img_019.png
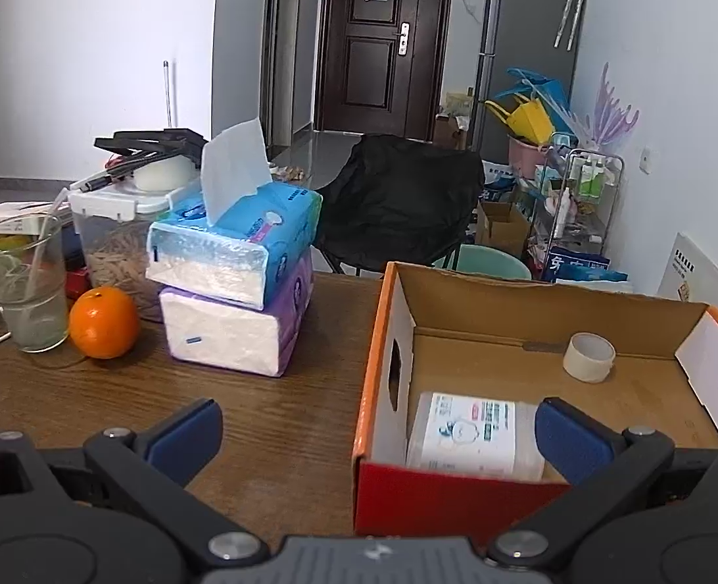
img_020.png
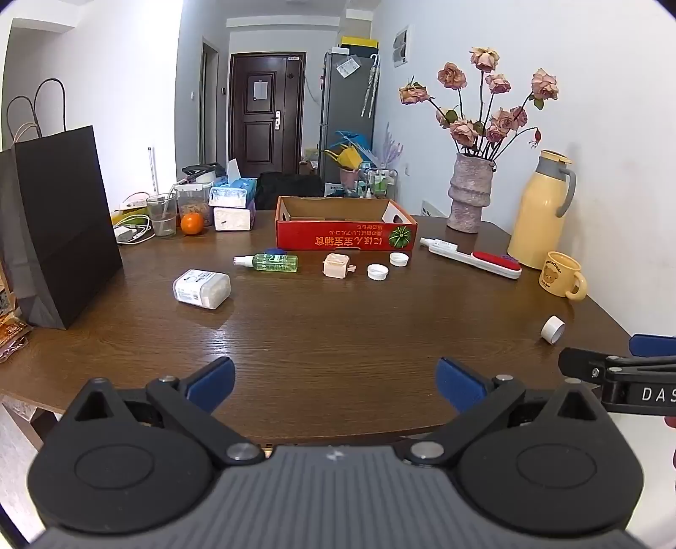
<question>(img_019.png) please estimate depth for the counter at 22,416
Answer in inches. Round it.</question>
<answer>12 inches.</answer>
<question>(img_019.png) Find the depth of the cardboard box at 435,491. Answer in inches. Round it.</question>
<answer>9 inches.</answer>
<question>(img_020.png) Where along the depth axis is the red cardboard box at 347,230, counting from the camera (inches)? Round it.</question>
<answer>28 inches.</answer>
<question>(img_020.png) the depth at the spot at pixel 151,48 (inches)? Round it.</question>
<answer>77 inches.</answer>
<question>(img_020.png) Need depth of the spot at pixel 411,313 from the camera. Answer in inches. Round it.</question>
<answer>21 inches.</answer>
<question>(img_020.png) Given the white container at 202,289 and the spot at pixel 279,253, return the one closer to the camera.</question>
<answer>The white container at 202,289.</answer>
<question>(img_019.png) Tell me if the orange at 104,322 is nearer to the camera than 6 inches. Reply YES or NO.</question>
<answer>NO.</answer>
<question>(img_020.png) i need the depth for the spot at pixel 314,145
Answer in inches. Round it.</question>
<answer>185 inches.</answer>
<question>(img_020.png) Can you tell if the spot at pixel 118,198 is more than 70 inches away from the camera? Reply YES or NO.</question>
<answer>YES.</answer>
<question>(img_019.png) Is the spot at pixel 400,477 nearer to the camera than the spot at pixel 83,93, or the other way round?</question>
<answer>The spot at pixel 400,477.</answer>
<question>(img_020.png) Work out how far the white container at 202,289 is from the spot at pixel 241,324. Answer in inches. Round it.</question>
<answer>3 inches.</answer>
